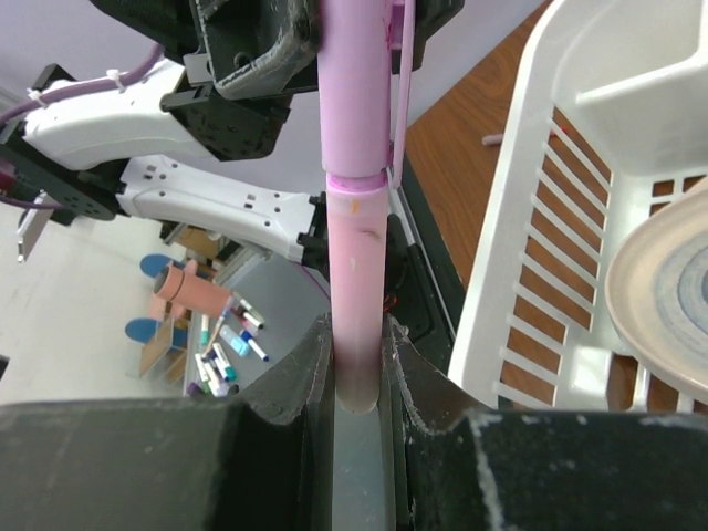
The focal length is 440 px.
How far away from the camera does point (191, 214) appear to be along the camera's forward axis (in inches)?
17.46

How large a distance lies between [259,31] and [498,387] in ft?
0.738

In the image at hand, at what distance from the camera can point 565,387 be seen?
305mm

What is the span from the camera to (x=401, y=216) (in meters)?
0.613

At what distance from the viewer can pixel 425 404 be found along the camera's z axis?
0.078 m

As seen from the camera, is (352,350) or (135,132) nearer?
(352,350)

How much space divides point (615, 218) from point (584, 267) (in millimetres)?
62

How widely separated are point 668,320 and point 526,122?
0.157 meters

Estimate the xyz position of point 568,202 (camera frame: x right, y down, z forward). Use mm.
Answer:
(155, -52, 326)

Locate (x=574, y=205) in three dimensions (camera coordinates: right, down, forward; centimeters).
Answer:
(16.2, -5.1, 33.0)

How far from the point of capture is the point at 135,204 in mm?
432

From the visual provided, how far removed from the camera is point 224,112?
263 millimetres

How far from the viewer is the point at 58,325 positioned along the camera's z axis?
2.147 m

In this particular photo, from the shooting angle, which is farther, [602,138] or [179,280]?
[179,280]

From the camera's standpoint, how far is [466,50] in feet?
2.102

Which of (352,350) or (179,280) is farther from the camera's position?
(179,280)

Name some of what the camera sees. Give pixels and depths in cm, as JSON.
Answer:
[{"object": "cap", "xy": [354, 89], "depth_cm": 8.2}]

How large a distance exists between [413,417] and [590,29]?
36.9cm
